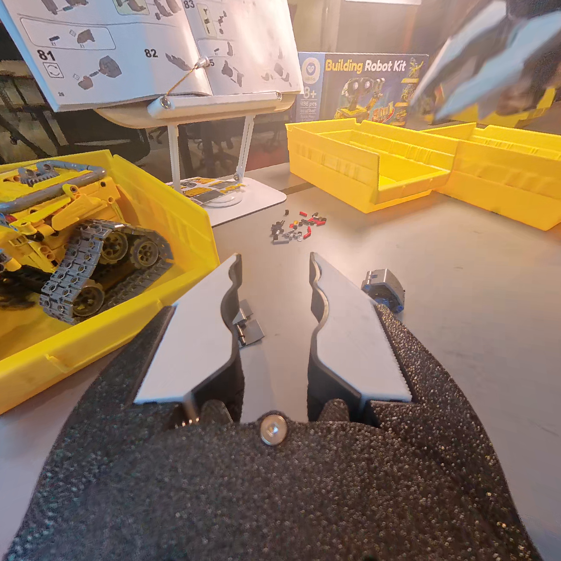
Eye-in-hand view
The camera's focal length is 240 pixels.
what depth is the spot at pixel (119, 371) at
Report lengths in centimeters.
6.8
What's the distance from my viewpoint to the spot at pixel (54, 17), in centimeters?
22.0
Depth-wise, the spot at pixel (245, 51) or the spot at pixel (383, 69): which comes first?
spot at pixel (245, 51)
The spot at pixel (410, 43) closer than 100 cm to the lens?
Yes
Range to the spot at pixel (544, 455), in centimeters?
16.5
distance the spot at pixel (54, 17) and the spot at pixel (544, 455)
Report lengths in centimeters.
54.3
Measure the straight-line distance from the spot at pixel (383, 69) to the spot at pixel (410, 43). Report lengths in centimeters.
9.3
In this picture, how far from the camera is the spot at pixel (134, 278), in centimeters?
28.2
